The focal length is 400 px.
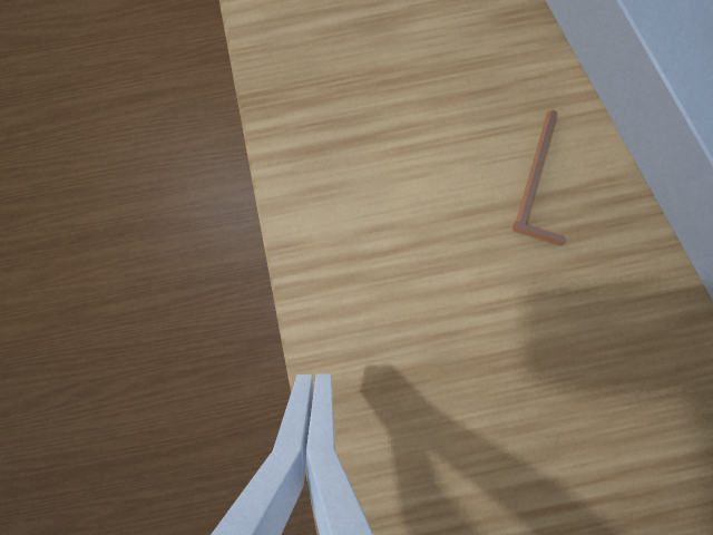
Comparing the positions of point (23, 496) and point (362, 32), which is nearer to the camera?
point (362, 32)

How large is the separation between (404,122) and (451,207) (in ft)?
0.143

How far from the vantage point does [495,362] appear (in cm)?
16.5

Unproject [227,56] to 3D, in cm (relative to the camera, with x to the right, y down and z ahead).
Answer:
(-37.7, -61.8, 116.6)

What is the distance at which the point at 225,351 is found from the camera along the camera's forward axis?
42.57 inches

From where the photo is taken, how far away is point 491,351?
166 mm

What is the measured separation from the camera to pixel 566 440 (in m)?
0.162

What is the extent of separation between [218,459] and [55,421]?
45.2 centimetres

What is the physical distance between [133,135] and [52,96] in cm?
26.8

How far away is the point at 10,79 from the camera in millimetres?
1162

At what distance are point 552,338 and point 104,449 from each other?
1251 millimetres

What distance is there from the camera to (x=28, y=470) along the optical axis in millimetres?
1052

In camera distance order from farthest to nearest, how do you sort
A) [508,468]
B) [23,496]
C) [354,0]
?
1. [23,496]
2. [354,0]
3. [508,468]

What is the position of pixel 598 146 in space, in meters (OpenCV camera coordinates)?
(0.106, -0.053, 0.174)

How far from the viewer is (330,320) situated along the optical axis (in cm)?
16.7

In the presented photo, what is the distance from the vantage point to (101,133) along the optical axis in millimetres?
1144

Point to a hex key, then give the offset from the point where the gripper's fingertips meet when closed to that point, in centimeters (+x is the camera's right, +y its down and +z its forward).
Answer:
[533,186], offset (8.7, -7.1, 4.9)
